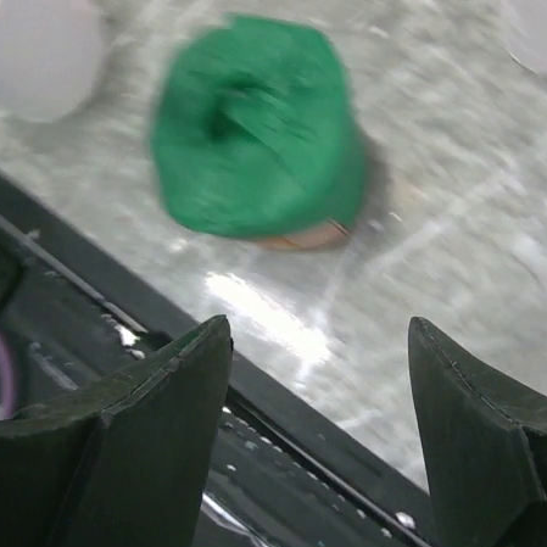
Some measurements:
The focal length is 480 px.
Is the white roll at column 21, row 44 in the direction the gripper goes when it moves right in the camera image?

no

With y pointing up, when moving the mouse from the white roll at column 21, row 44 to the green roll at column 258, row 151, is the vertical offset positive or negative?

negative

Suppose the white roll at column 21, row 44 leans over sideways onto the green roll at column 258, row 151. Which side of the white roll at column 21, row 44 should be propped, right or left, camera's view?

right

